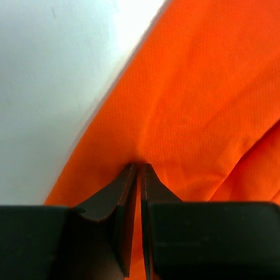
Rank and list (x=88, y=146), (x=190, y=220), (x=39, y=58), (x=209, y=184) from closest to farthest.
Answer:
(x=190, y=220)
(x=39, y=58)
(x=88, y=146)
(x=209, y=184)

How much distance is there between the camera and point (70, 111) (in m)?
0.125

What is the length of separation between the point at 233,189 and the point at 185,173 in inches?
1.80

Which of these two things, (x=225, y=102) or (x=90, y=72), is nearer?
(x=90, y=72)

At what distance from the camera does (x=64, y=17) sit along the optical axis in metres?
0.106

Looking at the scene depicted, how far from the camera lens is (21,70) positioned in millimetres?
112

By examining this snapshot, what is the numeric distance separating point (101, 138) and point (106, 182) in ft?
0.094

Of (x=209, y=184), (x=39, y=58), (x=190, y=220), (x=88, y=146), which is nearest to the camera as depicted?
(x=190, y=220)

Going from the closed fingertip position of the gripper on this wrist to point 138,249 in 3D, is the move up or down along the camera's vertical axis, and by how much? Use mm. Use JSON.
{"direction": "down", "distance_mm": 58}

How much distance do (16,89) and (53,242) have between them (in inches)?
3.98

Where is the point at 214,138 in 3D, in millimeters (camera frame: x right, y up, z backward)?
(48, 1, -146)

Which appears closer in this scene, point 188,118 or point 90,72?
point 90,72

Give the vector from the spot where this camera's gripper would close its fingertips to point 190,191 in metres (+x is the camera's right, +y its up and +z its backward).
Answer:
(0.036, -0.017, -0.008)

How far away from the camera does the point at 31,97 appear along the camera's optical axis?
118mm

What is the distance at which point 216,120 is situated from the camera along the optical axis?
0.144m

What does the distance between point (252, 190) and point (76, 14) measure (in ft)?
0.517

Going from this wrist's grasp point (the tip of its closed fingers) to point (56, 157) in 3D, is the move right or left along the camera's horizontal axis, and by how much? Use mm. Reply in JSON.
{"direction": "left", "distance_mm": 48}

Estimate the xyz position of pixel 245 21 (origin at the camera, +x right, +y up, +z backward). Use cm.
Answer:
(5.9, 6.6, -12.5)

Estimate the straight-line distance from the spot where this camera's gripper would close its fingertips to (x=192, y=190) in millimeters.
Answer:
42

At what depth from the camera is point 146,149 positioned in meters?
0.141

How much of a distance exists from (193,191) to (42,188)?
99mm

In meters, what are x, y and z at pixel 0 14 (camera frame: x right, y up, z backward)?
(-0.061, 0.055, -0.102)

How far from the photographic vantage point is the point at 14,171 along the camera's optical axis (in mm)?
131

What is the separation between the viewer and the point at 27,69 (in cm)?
11.3

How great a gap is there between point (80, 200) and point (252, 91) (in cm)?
12.8

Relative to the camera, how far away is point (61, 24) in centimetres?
10.8

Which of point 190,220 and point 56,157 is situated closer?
point 190,220
